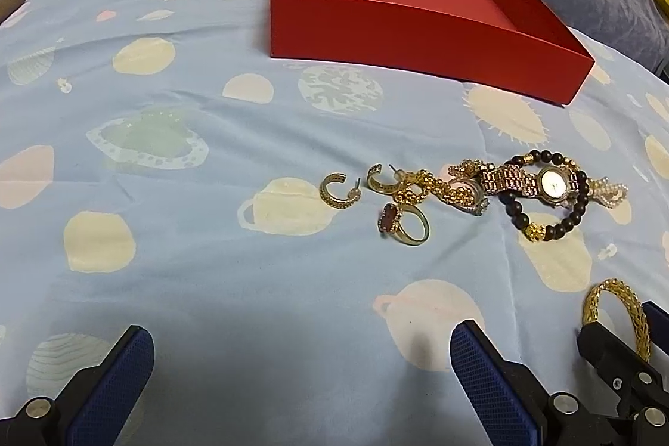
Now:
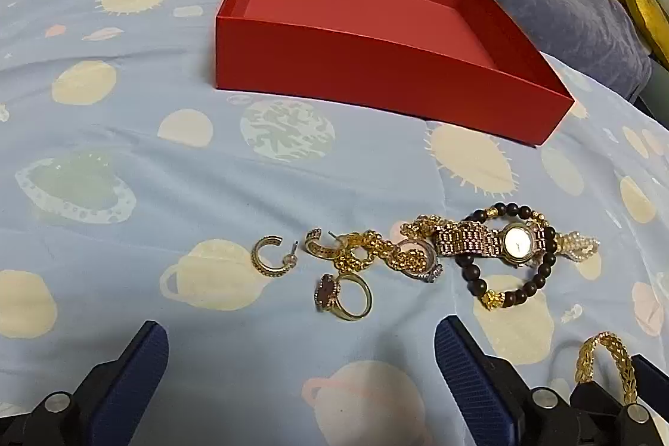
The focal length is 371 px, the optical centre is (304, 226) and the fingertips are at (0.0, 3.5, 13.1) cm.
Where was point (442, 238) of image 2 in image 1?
[486, 178]
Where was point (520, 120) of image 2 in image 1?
[547, 81]
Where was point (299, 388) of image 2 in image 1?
[371, 303]
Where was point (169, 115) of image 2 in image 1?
[232, 79]
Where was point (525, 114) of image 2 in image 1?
[550, 75]
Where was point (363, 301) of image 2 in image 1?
[422, 229]
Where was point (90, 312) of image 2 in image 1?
[169, 244]
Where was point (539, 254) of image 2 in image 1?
[573, 195]
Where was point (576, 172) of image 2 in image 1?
[603, 130]
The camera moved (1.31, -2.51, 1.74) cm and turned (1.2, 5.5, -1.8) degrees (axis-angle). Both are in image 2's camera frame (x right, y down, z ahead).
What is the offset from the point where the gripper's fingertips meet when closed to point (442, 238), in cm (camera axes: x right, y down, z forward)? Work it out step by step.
In image 1: (486, 178)
Lens distortion: too large to triangulate
Depth ≈ 17.0 cm
Right of the camera ≈ 6.6 cm
Down from the camera ≈ 0.6 cm
From the fingertips = (right, down, depth) - fingertips = (6.6, 0.6, 17.0) - (0.0, 3.5, 13.1) = (6.6, -2.9, 3.9) cm
Would closing now pinch that exact spot? no
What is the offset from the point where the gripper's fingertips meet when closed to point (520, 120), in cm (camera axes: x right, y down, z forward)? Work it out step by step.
In image 1: (547, 81)
Lens distortion: too large to triangulate
Depth ≈ 21.8 cm
Right of the camera ≈ 15.0 cm
Down from the camera ≈ -7.4 cm
From the fingertips = (right, down, depth) - fingertips = (15.0, -7.4, 21.8) - (0.0, 3.5, 13.1) = (15.0, -10.9, 8.7) cm
Would closing now pinch that exact spot? no
